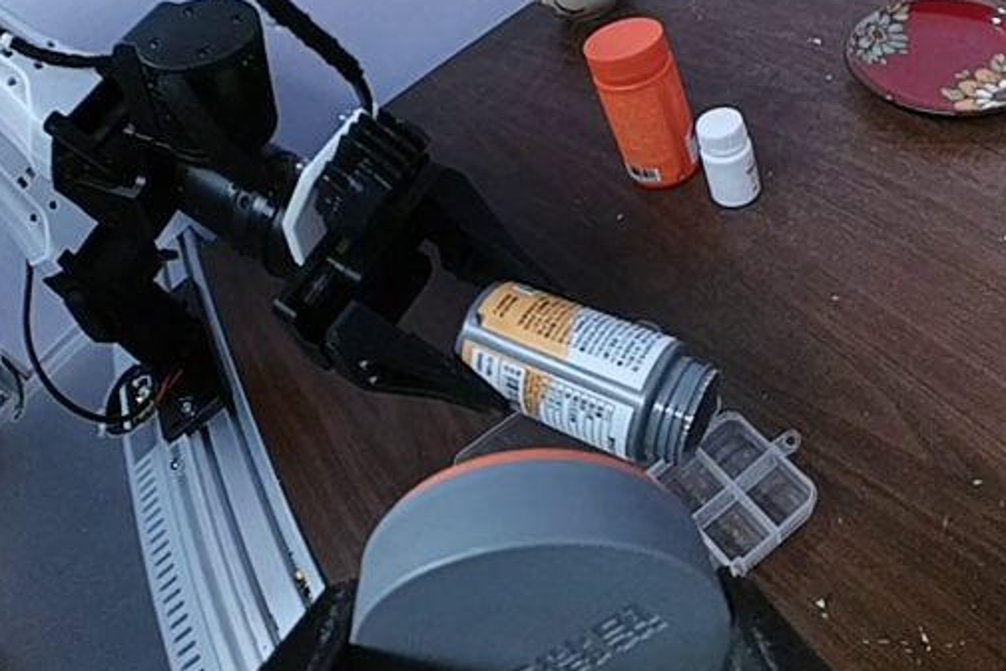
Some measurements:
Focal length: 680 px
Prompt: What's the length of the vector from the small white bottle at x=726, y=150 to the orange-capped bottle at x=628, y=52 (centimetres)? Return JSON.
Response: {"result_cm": 8.2}

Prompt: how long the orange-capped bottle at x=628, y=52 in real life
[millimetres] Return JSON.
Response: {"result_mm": 116}

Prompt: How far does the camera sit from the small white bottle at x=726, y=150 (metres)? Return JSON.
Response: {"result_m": 0.389}

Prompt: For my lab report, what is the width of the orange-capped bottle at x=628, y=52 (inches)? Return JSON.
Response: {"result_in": 2.0}

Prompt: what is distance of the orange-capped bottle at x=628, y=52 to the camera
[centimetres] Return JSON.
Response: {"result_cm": 38.7}

